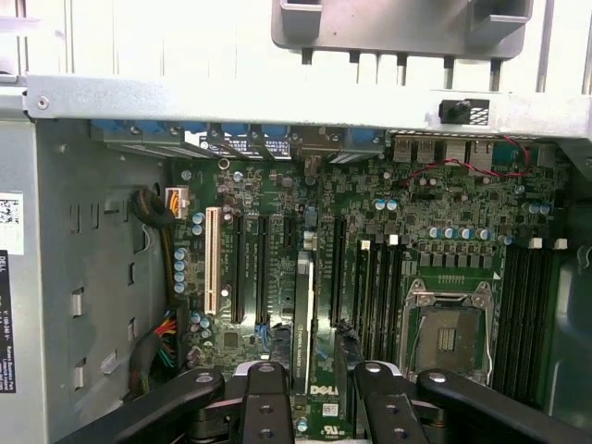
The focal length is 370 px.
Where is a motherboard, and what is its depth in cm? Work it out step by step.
Position in the image: (393, 254)
Endpoints: (188, 305), (555, 270)
Size in the image = √((555 - 188)² + (305 - 270)²) = 369 px
Actual size ≈ 30.5 cm
Depth = focal length × actual size / size in the image = 370 × 30.5 / 369 = 30.6 cm
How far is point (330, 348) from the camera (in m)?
0.308
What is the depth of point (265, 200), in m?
0.296
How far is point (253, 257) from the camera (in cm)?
30.1
